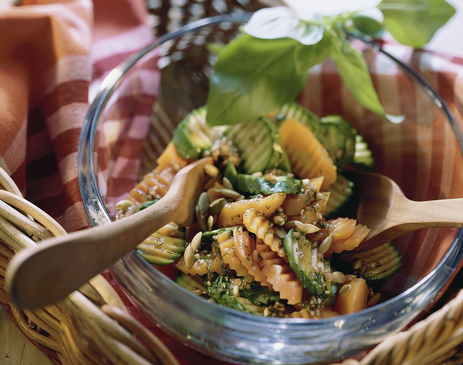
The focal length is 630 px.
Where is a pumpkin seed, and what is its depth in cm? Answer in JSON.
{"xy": [301, 227], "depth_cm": 42.8}
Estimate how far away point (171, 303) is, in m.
0.381
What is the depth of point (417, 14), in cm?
52.9
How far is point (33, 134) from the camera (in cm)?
50.0
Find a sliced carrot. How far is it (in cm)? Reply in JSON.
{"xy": [306, 153], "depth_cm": 49.1}
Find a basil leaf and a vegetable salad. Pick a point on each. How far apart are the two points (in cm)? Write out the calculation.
Basil leaf: at (255, 78), depth ~ 50.6 cm
Vegetable salad: at (269, 216), depth ~ 43.7 cm
Difference in the image plane ~ 10.7 cm
Depth difference = 50.6 - 43.7 = 6.9 cm
Total distance = sqrt(difference in the image plane**2 + depth difference**2) = sqrt(10.7**2 + 6.9**2) = 12.7 cm
